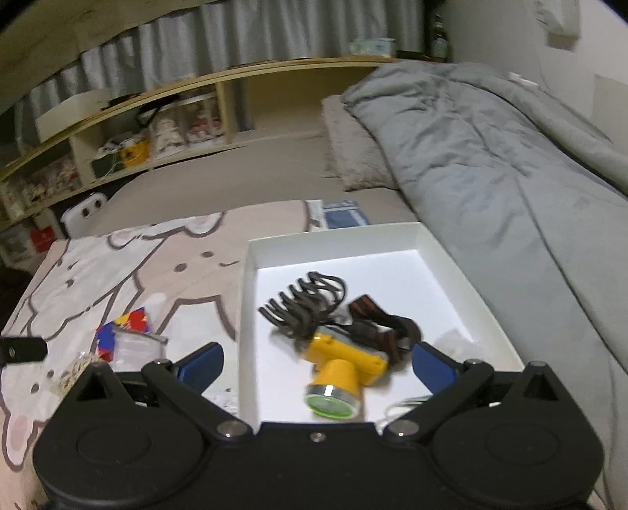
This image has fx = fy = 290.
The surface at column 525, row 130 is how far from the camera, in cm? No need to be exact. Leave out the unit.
47
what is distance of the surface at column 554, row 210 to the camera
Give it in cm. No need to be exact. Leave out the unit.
29
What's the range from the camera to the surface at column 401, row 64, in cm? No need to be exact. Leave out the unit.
63
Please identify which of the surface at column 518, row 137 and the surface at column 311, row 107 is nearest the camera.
surface at column 518, row 137
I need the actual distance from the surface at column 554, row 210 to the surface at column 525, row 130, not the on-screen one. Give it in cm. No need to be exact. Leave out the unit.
32
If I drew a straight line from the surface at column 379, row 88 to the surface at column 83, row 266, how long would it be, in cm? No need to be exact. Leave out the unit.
80
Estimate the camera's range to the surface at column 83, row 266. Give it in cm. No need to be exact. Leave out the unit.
47
